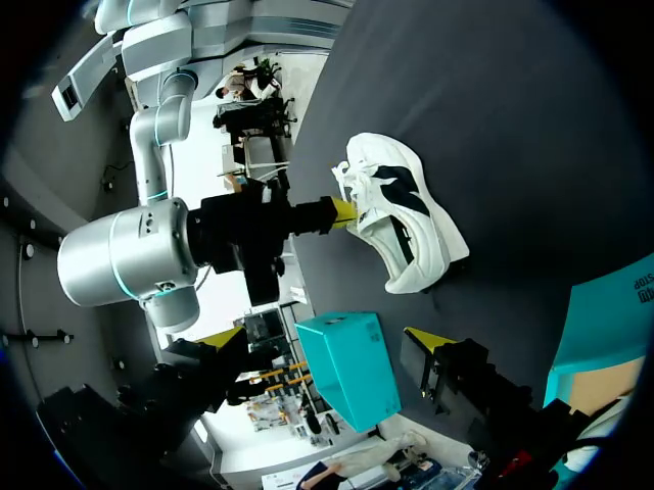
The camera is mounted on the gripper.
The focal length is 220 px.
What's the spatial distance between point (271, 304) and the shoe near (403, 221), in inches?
Approximately 121.1 in.

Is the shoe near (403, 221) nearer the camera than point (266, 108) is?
Yes.

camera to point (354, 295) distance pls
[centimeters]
Approximately 58.8 cm.

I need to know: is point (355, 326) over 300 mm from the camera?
Yes.

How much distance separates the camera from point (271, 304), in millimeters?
Approximately 3067 mm.

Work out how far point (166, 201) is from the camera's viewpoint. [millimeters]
Approximately 167 mm.

